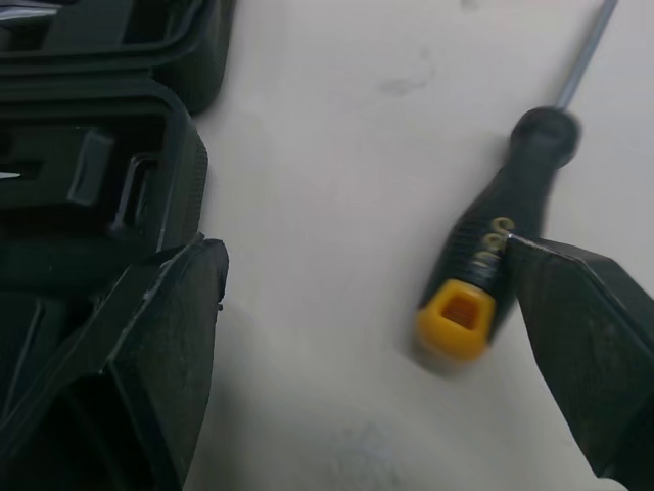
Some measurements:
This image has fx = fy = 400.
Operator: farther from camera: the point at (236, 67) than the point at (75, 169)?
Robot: yes
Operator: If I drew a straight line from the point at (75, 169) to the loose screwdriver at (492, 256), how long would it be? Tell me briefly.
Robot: Around 13 cm, point to point.
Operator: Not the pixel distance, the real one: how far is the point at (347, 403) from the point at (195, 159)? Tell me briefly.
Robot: Close to 9 cm.
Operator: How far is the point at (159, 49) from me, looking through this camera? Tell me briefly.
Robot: 14 cm or so.
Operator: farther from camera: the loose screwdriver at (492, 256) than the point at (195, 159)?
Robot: no
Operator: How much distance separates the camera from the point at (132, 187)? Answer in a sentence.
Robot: Its depth is about 13 cm.
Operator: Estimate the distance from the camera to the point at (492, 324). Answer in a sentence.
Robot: The depth is 10 cm.
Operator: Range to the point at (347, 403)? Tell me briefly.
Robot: About 12 cm.
